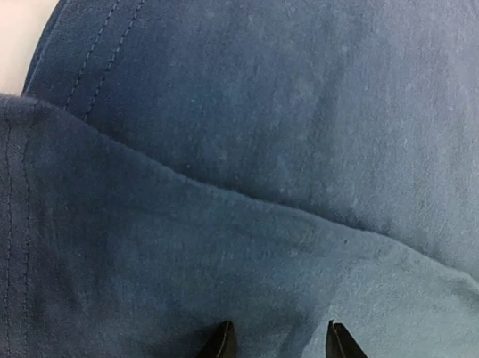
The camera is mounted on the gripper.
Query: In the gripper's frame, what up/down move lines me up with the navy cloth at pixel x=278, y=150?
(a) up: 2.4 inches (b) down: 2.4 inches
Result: (a)
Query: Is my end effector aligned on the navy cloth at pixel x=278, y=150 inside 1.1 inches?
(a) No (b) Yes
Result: (a)
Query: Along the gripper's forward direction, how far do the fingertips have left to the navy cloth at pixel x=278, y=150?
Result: 0.7 inches.
